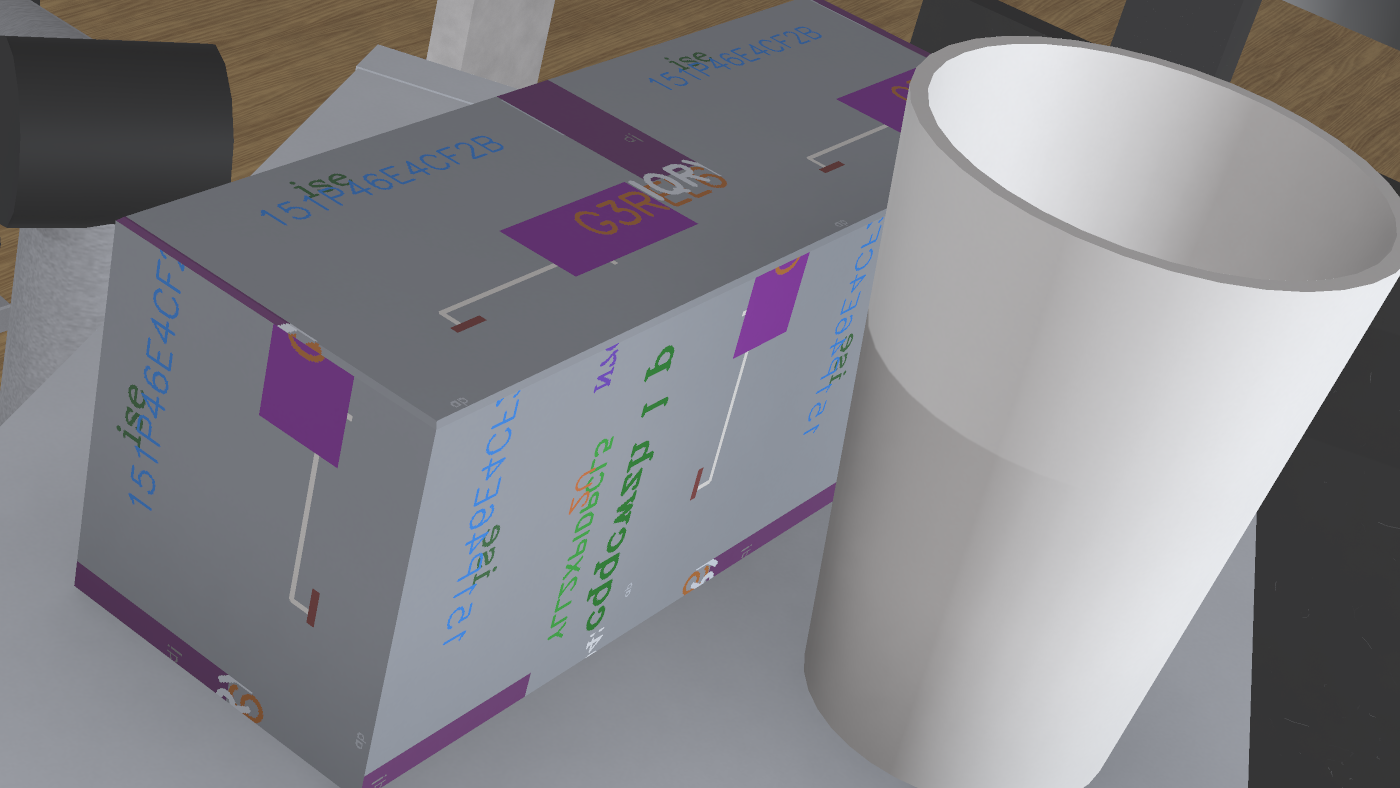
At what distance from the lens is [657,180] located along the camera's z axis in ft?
1.339

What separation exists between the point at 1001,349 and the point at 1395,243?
65 millimetres

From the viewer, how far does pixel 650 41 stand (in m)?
4.343

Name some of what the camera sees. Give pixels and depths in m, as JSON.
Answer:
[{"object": "cup", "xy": [1073, 395], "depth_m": 0.347}]

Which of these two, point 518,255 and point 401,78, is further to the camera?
point 401,78

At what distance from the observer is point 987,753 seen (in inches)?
15.46

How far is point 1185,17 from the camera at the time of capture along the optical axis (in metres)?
4.257

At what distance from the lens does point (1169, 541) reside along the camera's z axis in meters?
0.365

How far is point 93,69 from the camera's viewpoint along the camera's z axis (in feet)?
2.115

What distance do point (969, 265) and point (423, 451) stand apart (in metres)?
0.087

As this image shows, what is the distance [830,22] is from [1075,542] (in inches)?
6.55

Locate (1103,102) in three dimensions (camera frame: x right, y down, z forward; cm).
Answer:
(7.1, -5.1, 40.3)

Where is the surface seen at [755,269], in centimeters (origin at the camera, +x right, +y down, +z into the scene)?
(0.9, -2.1, 38.9)

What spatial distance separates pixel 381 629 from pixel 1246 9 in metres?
4.093

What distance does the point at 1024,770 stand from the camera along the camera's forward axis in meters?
0.396

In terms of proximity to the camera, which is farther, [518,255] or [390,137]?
[390,137]

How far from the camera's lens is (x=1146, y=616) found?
0.377 meters

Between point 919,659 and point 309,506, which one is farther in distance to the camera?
point 919,659
